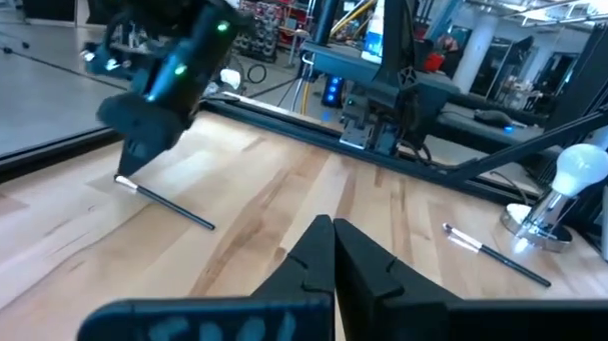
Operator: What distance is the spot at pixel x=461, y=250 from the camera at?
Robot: It's 0.405 metres away.
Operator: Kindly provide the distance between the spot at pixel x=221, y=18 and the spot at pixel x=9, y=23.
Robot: It's about 5.406 metres.
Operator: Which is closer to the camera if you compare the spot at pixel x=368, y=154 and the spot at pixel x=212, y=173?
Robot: The nearer one is the spot at pixel x=212, y=173.
